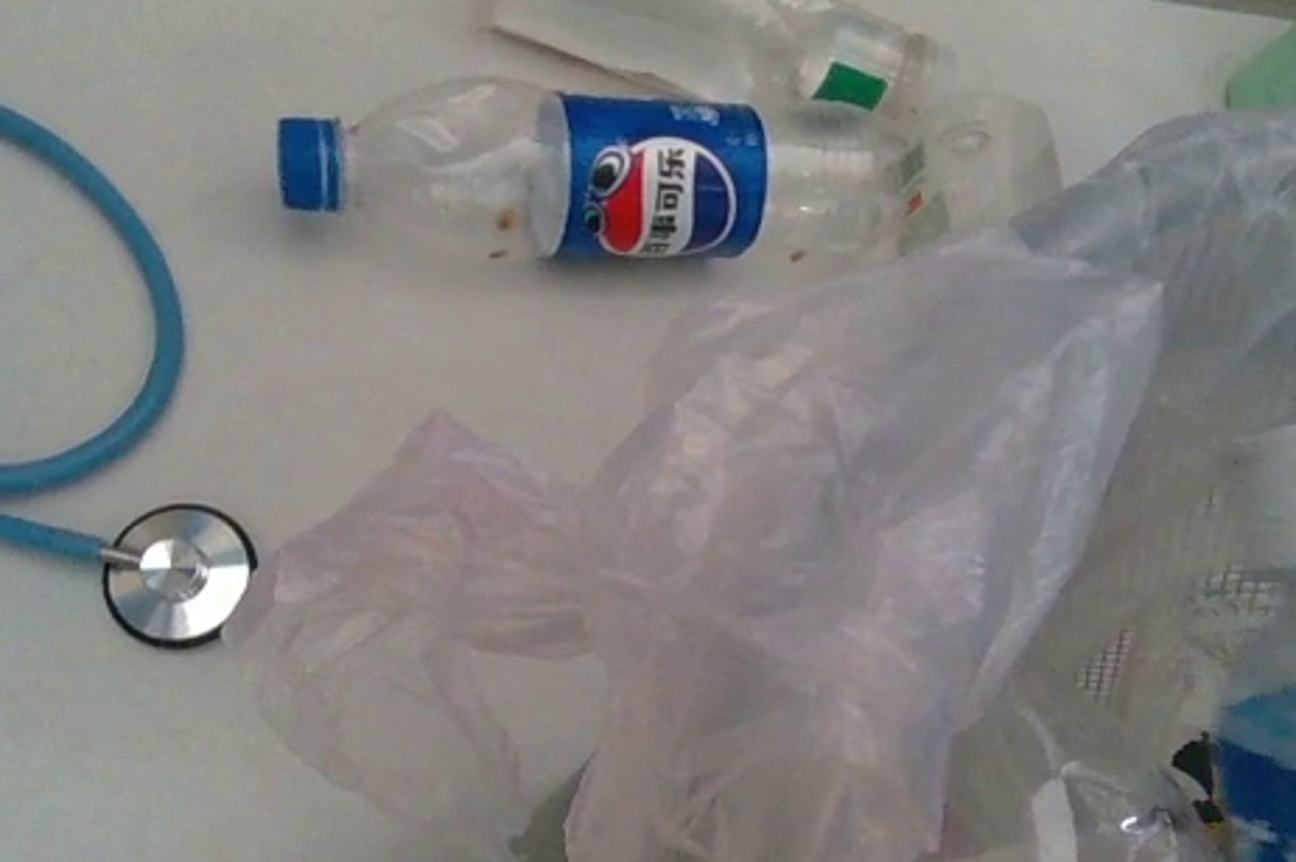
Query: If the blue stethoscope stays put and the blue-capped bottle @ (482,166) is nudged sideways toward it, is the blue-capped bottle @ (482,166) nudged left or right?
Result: left
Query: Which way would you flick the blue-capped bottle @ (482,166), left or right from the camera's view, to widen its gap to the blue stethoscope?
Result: right
